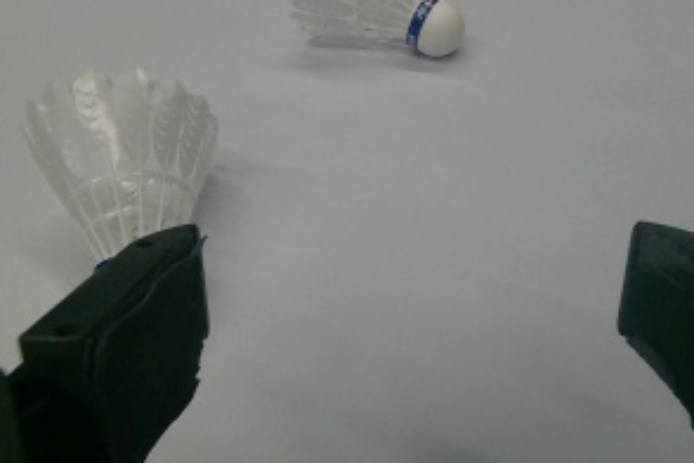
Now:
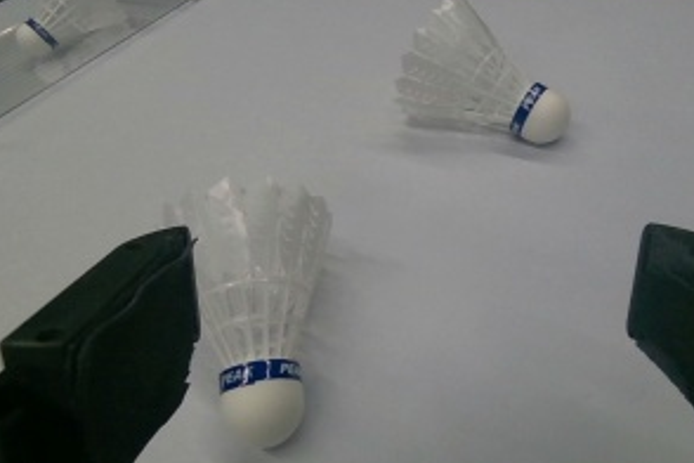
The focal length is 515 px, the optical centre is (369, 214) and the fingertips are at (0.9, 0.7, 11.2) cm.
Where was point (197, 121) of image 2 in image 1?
[87, 48]
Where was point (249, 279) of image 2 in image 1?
[119, 173]
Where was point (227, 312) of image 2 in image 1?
[97, 207]
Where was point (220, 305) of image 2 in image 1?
[89, 200]
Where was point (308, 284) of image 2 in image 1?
[189, 183]
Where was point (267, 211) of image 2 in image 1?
[139, 104]
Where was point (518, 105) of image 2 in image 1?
[412, 16]
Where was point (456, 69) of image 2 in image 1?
out of view
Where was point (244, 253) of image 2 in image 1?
[113, 147]
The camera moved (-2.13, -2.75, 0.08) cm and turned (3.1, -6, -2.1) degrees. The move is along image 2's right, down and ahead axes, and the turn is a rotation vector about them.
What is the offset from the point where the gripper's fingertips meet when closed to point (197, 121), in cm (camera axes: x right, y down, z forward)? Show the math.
Same point in image 1: (87, 48)
Lens distortion: small
Without the rotation = (87, 48) rotated by (-3.1, 6, 2.1) degrees = (163, 77)
Parallax in y = 77 - 121 = -44 px
Pixels from centre = 77 - 214 = -137 px
Depth = (focal length * move down - pixels from centre * move ahead) / parallax = (515 * (-2.75) - (-137) * 0.08) / (-44) = (-1416.25 - (-10.96)) / (-44) = -1405.29 / (-44) = 31.9 cm
Right of the camera = (x - centre x) * depth / focal length = (197 - 369) * 31.9 / 515 = -10.7 cm
Down from the camera = (y - centre y) * depth / focal length = (121 - 214) * 31.9 / 515 = -5.8 cm
Offset = (right, down, depth) - fingertips = (-10.7, -5.8, 31.9) - (0.9, 0.7, 11.2) = (-11.6, -6.5, 20.7) cm
Between the fingers? no
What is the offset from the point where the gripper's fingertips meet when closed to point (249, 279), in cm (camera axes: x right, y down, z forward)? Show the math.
Same point in image 1: (119, 173)
Lens distortion: small
Without the rotation = (119, 173) rotated by (-3.1, 6, 2.1) degrees = (184, 194)
Parallax in y = 194 - 279 = -85 px
Pixels from centre = 194 - 214 = -20 px
Depth = (focal length * move down - pixels from centre * move ahead) / parallax = (515 * (-2.75) - (-20) * 0.08) / (-85) = (-1416.25 - (-1.6)) / (-85) = -1414.65 / (-85) = 16.6 cm
Right of the camera = (x - centre x) * depth / focal length = (249 - 369) * 16.6 / 515 = -3.9 cm
Down from the camera = (y - centre y) * depth / focal length = (279 - 214) * 16.6 / 515 = 2.1 cm
Offset = (right, down, depth) - fingertips = (-3.9, 2.1, 16.6) - (0.9, 0.7, 11.2) = (-4.8, 1.4, 5.4) cm
Between the fingers? no
